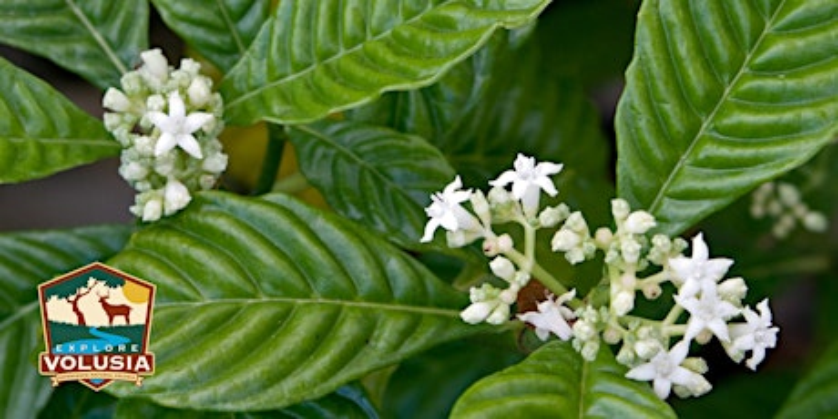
| the broad green leaf at <277, 303> grasp width | 0.041 m |
| sensor-to-broad green leaf at <277, 303> distance | 0.366 m |
| the white flower cluster at <618, 283> vs the white flower at <667, 370> bigger | the white flower cluster |
| distance camera to the green stem at <270, 159> | 0.414 m |
